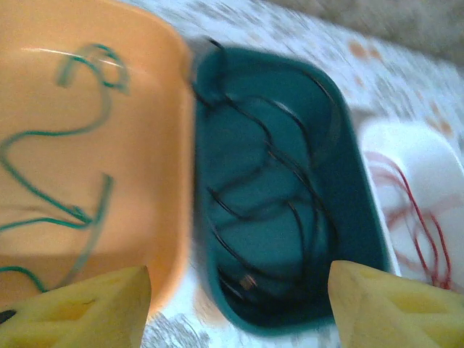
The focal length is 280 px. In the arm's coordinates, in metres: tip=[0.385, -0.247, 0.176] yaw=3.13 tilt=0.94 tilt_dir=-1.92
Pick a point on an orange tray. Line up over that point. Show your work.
Orange tray: pixel (142, 146)
Going straight down, the gripper lands at: (178, 288)
Offset right in the picture: about -0.027 m
Offset up in the picture: about 0.122 m
Picture right, in the arm's axes = (cos(yaw), sin(yaw)) = (cos(3.13), sin(3.13)) = (-1.000, 0.012)
Picture up, in the arm's axes = (-sin(yaw), cos(yaw)) = (-0.012, -1.000)
Move = offset right * picture right + offset up * picture up = -0.027 * (-1.000, 0.012) + 0.122 * (-0.012, -1.000) = (0.026, -0.122) m
Target = tip + move = (0.385, -0.247) + (0.026, -0.122) = (0.411, -0.369) m
Distance to move = sqrt(0.026^2 + (-0.122)^2) = 0.125 m
Lined up to begin with (within 0.02 m)? 0.125 >= 0.02, so no
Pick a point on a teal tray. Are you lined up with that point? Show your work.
Teal tray: pixel (228, 150)
Going straight down, the gripper lands at: (178, 288)
Offset right in the picture: about 0.055 m
Offset up in the picture: about 0.134 m
Picture right, in the arm's axes = (cos(yaw), sin(yaw)) = (cos(3.13), sin(3.13)) = (-1.000, 0.012)
Picture up, in the arm's axes = (-sin(yaw), cos(yaw)) = (-0.012, -1.000)
Move = offset right * picture right + offset up * picture up = 0.055 * (-1.000, 0.012) + 0.134 * (-0.012, -1.000) = (-0.057, -0.133) m
Target = tip + move = (0.385, -0.247) + (-0.057, -0.133) = (0.328, -0.380) m
Distance to move = sqrt((-0.057)^2 + (-0.133)^2) = 0.145 m
Lined up (within 0.02 m)? 0.145 >= 0.02, so no
